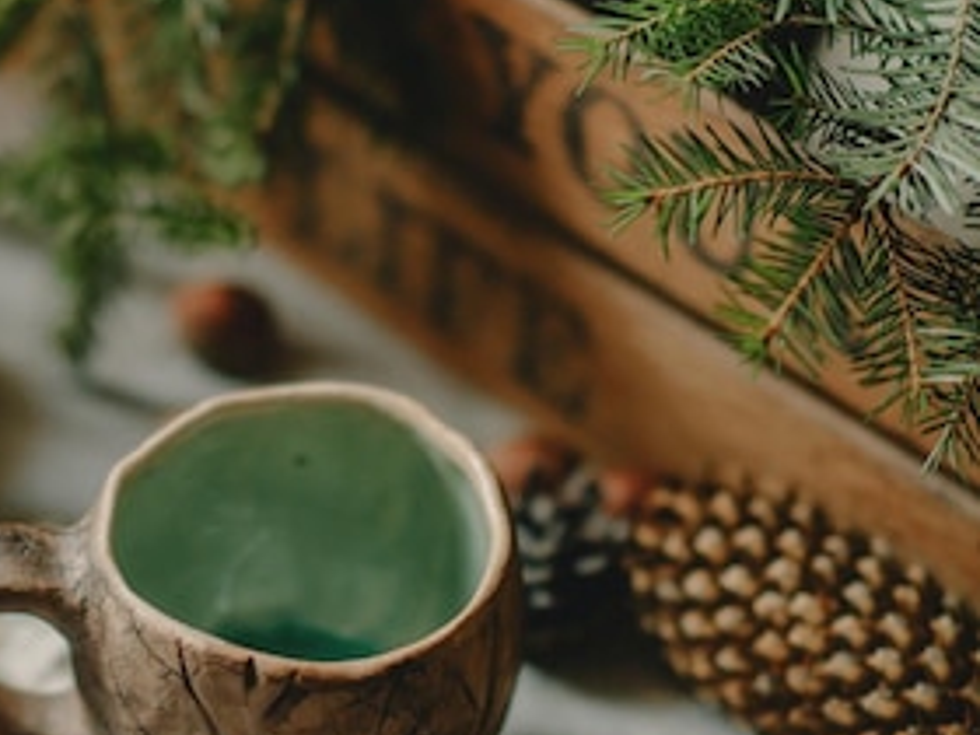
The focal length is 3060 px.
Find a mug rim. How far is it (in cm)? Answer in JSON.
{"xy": [320, 393], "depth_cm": 61.3}
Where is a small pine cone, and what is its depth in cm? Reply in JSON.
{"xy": [561, 544], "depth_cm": 65.1}
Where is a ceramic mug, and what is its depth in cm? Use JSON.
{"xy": [246, 621], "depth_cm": 62.8}
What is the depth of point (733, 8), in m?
0.563
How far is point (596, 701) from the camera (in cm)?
65.1
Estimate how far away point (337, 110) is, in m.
0.718
